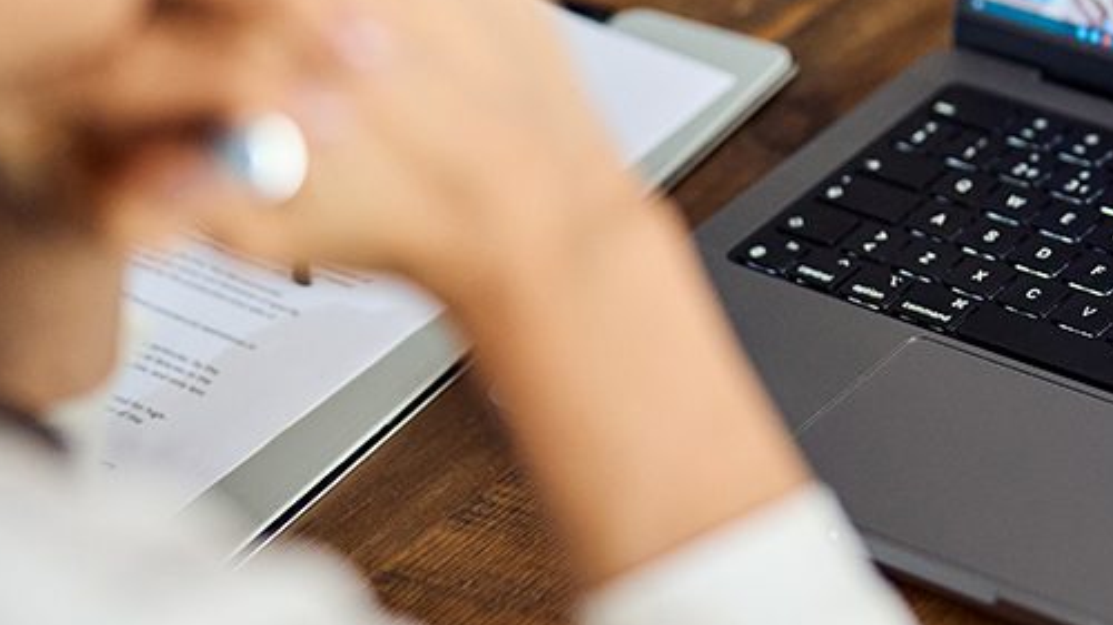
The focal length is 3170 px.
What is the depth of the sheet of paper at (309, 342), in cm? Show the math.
Endpoints: (116, 468), (614, 29)
Actual size ≈ 22.4 cm
Size in pixels = sqrt((614 - 116)^2 + (468 - 29)^2) = 664 px
Distance from the camera = focal length * actual size / size in pixels = 3170 * 22.4 / 664 = 106.9 cm
